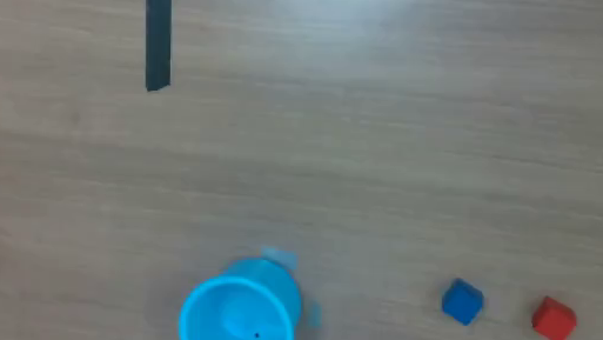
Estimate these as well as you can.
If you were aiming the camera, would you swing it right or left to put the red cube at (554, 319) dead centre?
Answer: right
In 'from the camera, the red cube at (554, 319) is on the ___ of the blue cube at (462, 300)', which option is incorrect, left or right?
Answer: left
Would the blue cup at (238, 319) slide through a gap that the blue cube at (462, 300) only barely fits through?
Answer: no
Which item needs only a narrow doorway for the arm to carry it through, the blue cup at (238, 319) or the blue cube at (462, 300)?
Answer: the blue cube
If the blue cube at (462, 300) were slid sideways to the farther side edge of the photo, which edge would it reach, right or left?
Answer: left
